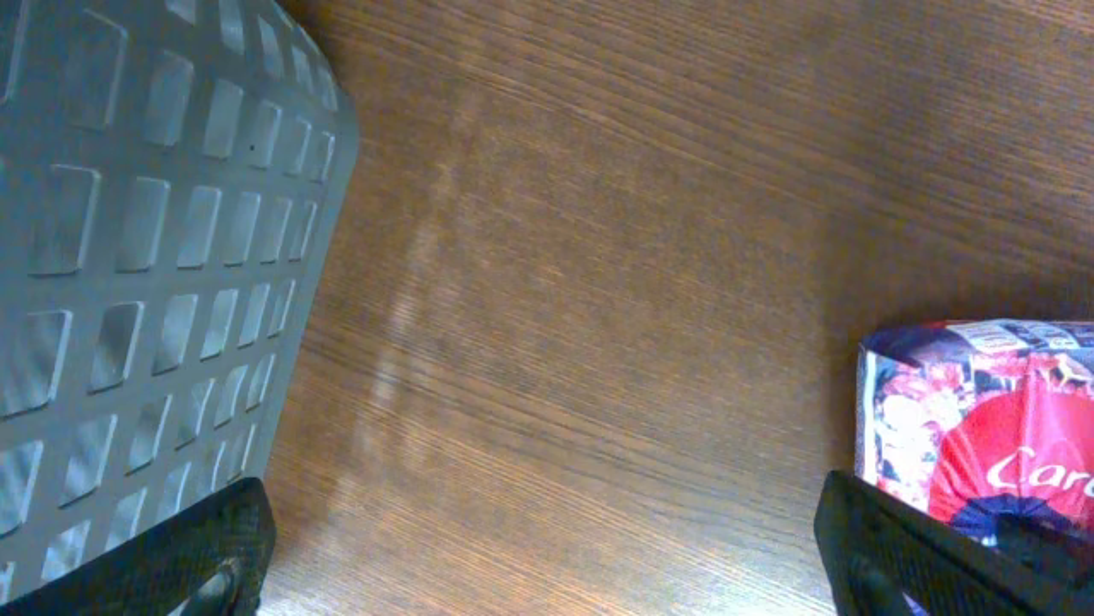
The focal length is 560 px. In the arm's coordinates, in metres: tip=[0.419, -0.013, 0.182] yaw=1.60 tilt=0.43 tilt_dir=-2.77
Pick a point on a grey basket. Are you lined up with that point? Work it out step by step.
Grey basket: pixel (180, 125)
Going straight down, the gripper lands at: (602, 356)
Gap right in the image ≈ -0.115 m
Gap up in the image ≈ 0.081 m
Image right, in the arm's axes = (cos(yaw), sin(yaw)) = (cos(1.60), sin(1.60)) = (-0.029, 1.000)
Image up, in the arm's axes = (-sin(yaw), cos(yaw)) = (-1.000, -0.029)
Move = gap right · image right + gap up · image up = -0.115 · (-0.029, 1.000) + 0.081 · (-1.000, -0.029) = (-0.078, -0.117) m
New position = tip + move = (0.419, -0.013) + (-0.078, -0.117) = (0.341, -0.130) m
Length of the move = √((-0.078)² + (-0.117)²) = 0.141 m
Lined up (within 0.02 m)? 0.141 ≥ 0.02, so no
